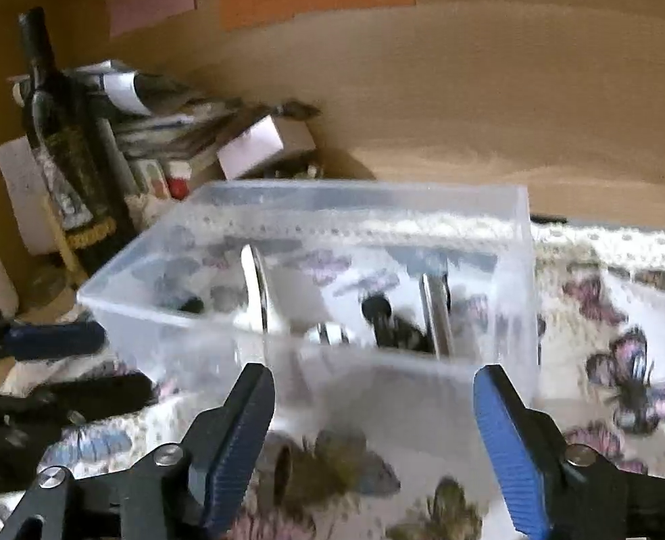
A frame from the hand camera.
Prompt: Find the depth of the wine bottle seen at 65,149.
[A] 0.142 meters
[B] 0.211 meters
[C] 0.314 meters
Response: [C]

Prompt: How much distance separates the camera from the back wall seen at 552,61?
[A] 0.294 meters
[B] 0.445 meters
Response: [A]

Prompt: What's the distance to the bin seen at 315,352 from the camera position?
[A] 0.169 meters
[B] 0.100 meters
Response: [A]

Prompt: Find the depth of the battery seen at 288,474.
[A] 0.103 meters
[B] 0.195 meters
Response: [B]

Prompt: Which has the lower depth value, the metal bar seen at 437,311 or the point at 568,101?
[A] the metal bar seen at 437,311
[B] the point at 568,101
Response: [A]

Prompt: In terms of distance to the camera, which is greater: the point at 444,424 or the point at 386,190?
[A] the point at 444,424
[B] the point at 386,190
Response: [B]

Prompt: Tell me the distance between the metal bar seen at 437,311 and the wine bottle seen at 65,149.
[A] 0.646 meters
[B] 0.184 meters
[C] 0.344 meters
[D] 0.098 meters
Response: [C]

